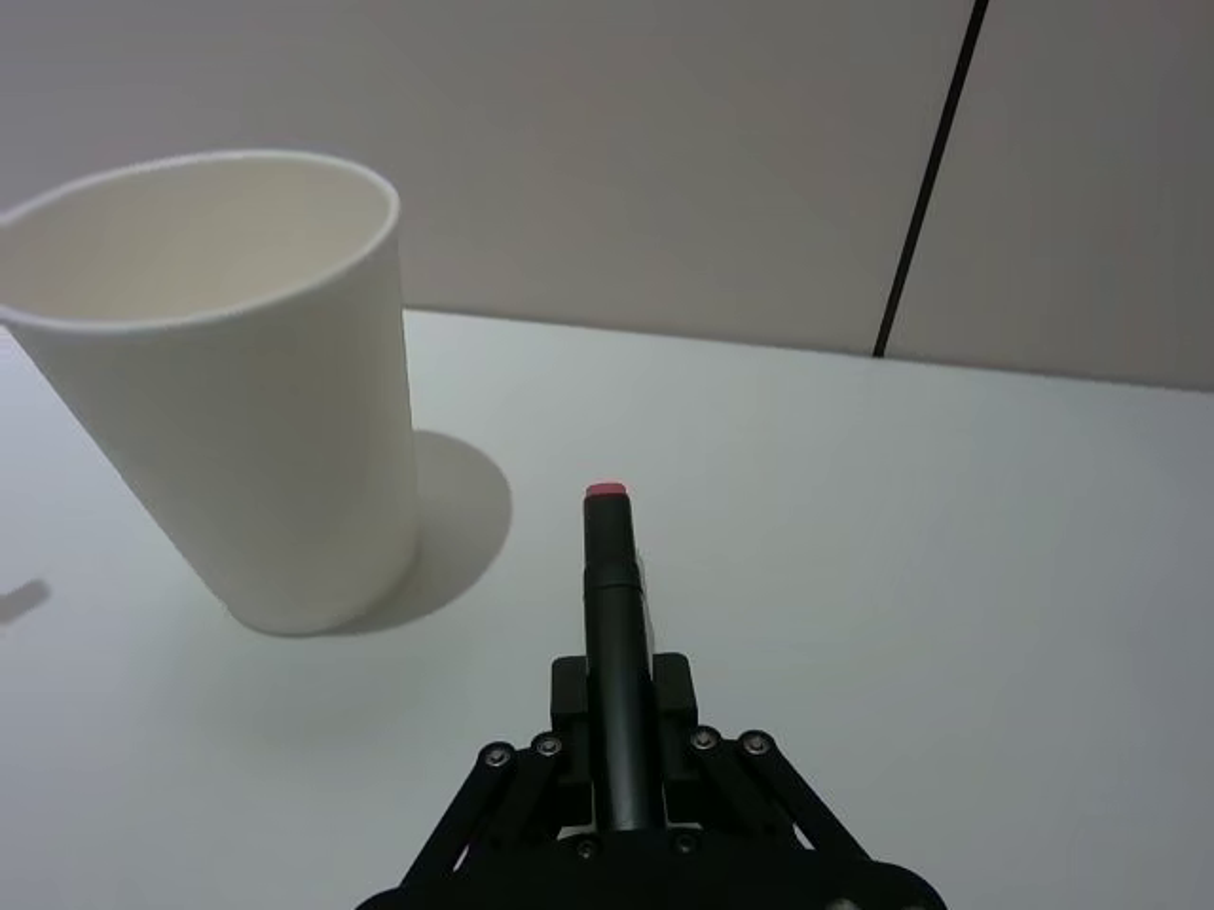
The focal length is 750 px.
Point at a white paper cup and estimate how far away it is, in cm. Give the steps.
Position in the image: (171, 256)
Opposite edges: (192, 156), (220, 598)
Size in pixels = √((220 − 192)² + (598 − 156)²) = 443 px
True size ≈ 12.1 cm
Distance from the camera = focal length × true size ÷ size in pixels = 750 × 12.1 ÷ 443 = 20.5 cm
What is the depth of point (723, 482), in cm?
27.2
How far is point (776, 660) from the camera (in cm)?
22.1
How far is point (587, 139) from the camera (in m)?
0.29
